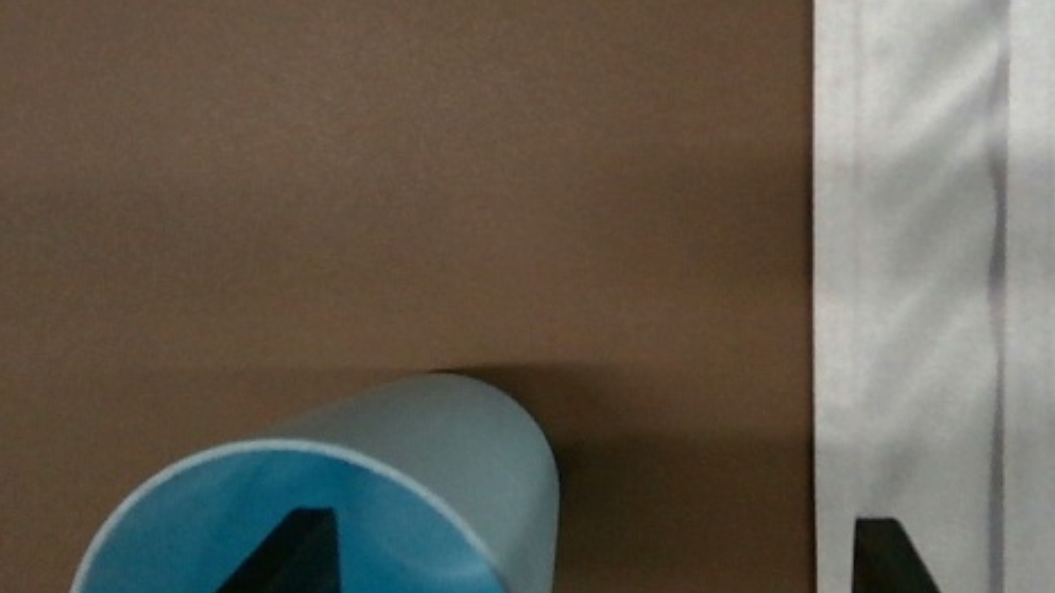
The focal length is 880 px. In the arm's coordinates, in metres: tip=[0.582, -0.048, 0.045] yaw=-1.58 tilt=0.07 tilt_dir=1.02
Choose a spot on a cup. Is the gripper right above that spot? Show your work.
Cup: at (431, 465)
Where the gripper would land: (622, 469)
Gap right in the picture ≈ -0.023 m
Gap up in the picture ≈ 0.025 m
Picture right, in the arm's axes = (cos(yaw), sin(yaw)) = (cos(-1.58), sin(-1.58)) = (-0.009, -1.000)
Picture up, in the arm's axes = (-sin(yaw), cos(yaw)) = (1.000, -0.009)
Move = gap right · picture right + gap up · picture up = -0.023 · (-0.009, -1.000) + 0.025 · (1.000, -0.009) = (0.025, 0.023) m
New position = tip + move = (0.582, -0.048) + (0.025, 0.023) = (0.607, -0.025) m
Distance to move = √(0.025² + 0.023²) = 0.034 m
Lined up (within 0.02 m)? 0.034 ≥ 0.02, so no
